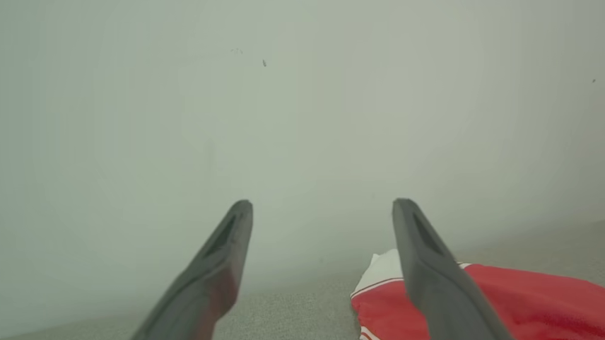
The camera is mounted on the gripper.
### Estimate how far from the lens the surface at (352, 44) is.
Its depth is about 49.0 centimetres.

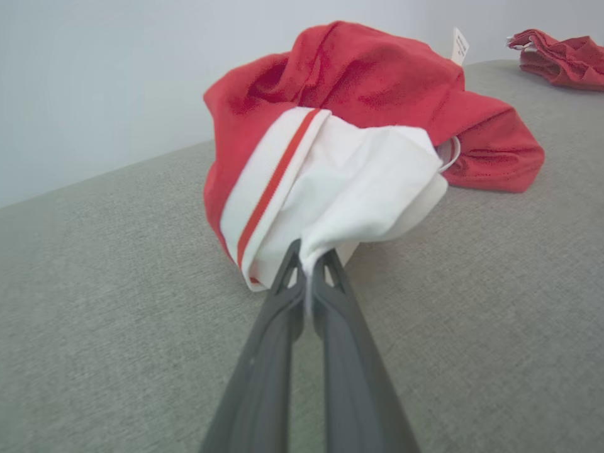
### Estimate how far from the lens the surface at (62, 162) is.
Its depth is about 42.4 centimetres.

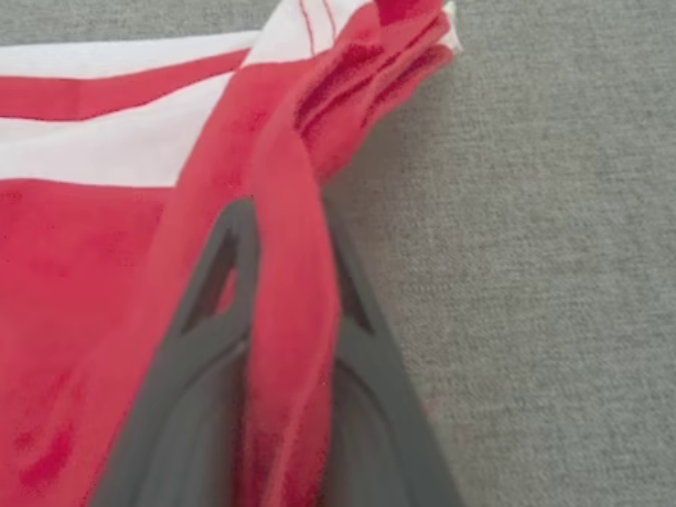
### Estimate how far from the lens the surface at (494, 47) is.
Its depth is about 19.6 centimetres.

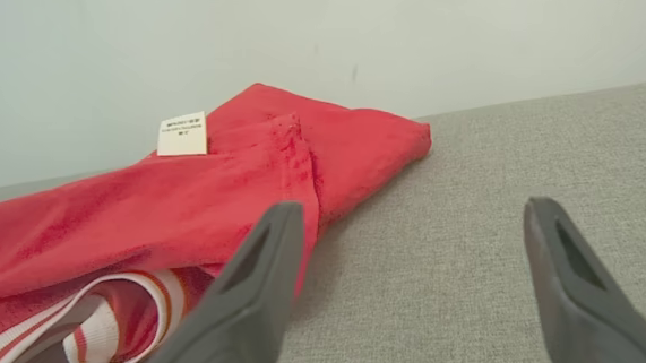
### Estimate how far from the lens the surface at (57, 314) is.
Its depth is about 26.3 centimetres.

